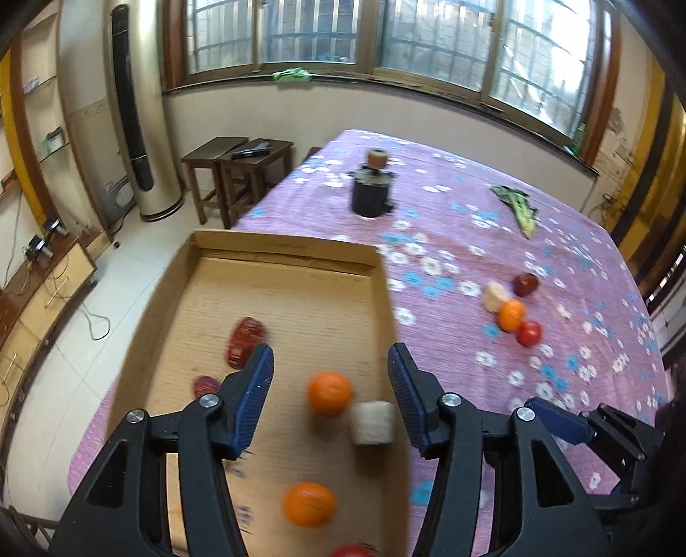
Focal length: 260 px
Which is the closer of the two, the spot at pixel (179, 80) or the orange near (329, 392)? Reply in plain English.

The orange near (329, 392).

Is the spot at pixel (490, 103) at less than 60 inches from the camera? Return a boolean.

True

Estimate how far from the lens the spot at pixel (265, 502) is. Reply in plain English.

5.2 inches.

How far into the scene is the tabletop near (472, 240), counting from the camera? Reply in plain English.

14.0 inches from the camera.

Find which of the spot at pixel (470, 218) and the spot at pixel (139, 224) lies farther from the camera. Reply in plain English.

The spot at pixel (139, 224) is farther.

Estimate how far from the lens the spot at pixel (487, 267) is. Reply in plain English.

It's about 12.3 inches away.

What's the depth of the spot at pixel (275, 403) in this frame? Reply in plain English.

It's roughly 7.3 inches from the lens.

